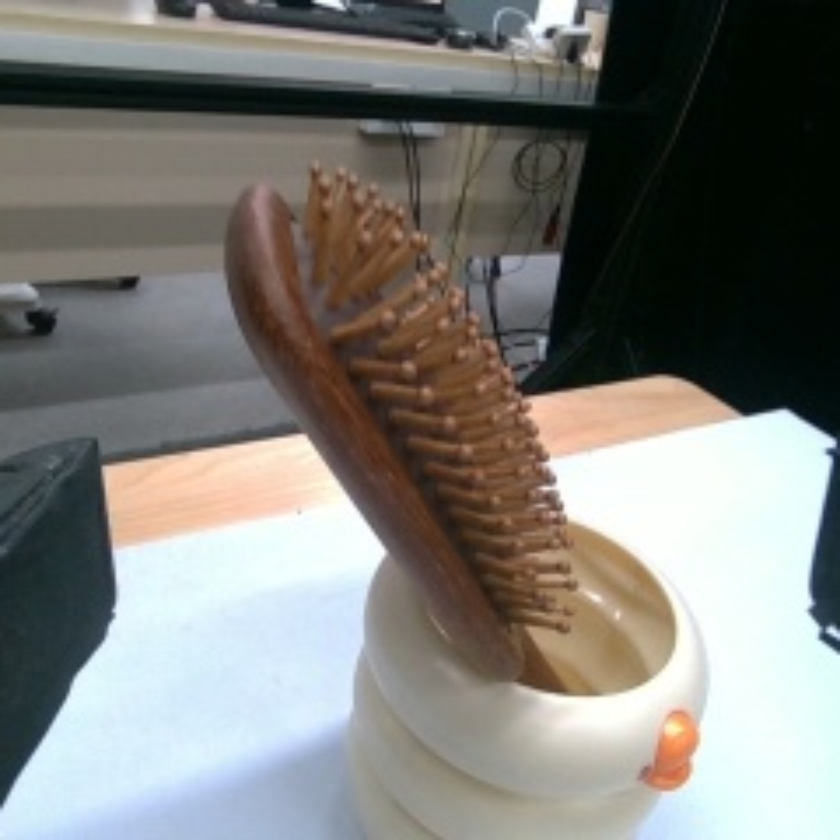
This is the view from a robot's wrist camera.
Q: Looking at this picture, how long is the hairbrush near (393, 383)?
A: 4.8 inches.
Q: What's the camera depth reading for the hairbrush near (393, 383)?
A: 5.5 inches.
